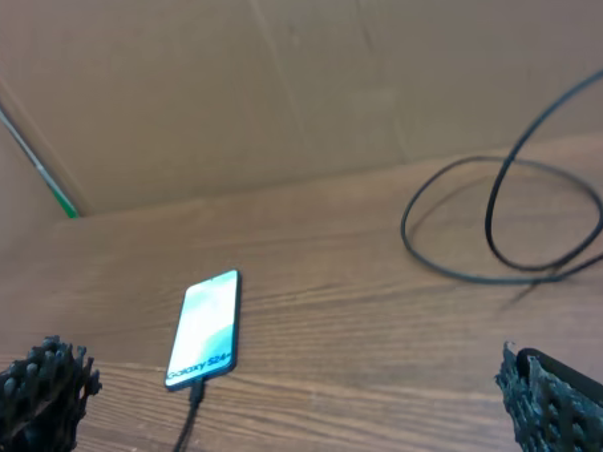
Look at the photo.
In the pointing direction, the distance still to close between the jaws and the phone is 30.6 cm.
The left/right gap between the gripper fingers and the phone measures 10.7 cm to the left.
